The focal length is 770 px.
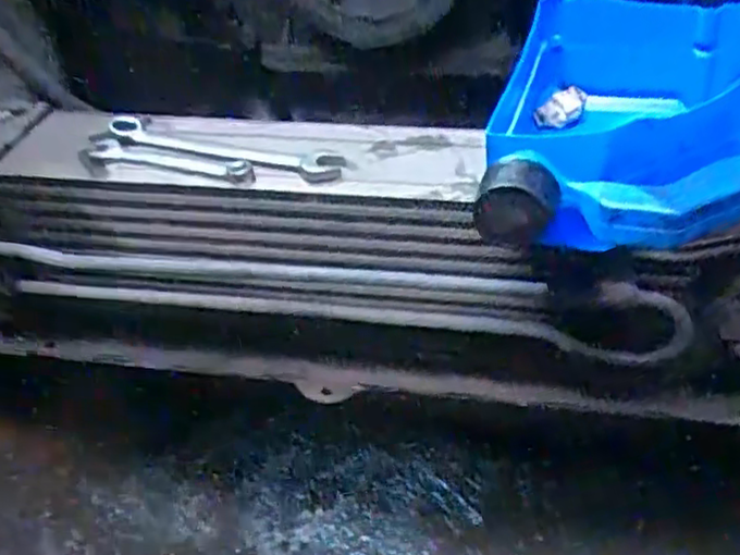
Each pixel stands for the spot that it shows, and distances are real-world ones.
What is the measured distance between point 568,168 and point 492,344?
0.530ft

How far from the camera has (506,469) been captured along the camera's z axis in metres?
0.881

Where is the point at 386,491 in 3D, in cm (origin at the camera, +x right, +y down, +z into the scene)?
(1.9, 24.6, 87.9)

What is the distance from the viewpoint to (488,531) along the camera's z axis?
84.4 centimetres

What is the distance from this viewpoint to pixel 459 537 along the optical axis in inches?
33.16

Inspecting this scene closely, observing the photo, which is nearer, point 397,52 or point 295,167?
point 295,167

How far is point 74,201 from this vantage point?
523 mm

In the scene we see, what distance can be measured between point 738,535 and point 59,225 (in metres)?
0.743

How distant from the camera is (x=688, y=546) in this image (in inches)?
31.95

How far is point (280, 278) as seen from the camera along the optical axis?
51.6 cm

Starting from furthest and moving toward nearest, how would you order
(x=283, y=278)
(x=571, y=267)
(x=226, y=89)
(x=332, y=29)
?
(x=226, y=89) > (x=332, y=29) > (x=283, y=278) > (x=571, y=267)

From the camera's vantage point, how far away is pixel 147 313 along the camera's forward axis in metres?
0.544

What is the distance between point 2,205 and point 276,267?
19.2 cm

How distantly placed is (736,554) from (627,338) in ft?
1.520

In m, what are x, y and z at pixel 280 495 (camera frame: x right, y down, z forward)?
(-0.104, 0.252, 0.887)

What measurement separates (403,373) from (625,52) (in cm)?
26.9

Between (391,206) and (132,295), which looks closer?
(391,206)

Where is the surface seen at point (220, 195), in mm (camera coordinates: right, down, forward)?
(-97, -53, 501)

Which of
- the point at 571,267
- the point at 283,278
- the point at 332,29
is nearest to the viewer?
the point at 571,267

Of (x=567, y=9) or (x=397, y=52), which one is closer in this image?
(x=567, y=9)

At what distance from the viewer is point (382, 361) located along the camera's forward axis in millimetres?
546

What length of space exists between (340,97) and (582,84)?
0.262m

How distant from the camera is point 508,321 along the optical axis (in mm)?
499
